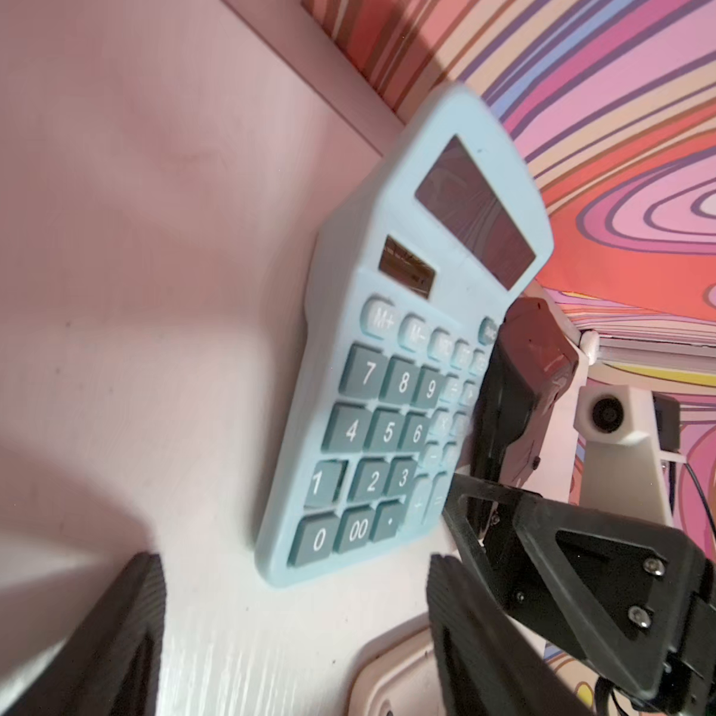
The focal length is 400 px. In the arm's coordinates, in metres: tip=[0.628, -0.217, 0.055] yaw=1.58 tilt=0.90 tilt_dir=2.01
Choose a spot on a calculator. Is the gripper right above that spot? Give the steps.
Calculator: pixel (435, 244)
Where the gripper would land: (260, 544)
Offset right in the image ≈ 0.053 m
Offset up in the image ≈ 0.077 m
Image right, in the arm's axes = (cos(yaw), sin(yaw)) = (cos(1.58), sin(1.58)) = (-0.009, 1.000)
Image up, in the arm's axes = (-sin(yaw), cos(yaw)) = (-1.000, -0.009)
Move = offset right × image right + offset up × image up = 0.053 × (-0.009, 1.000) + 0.077 × (-1.000, -0.009) = (-0.077, 0.052) m
Goal = tip + move = (0.628, -0.217) + (-0.077, 0.052) = (0.551, -0.165) m
Distance to move = √((-0.077)² + 0.052²) = 0.093 m
Lined up (within 0.02 m)? 0.093 ≥ 0.02, so no
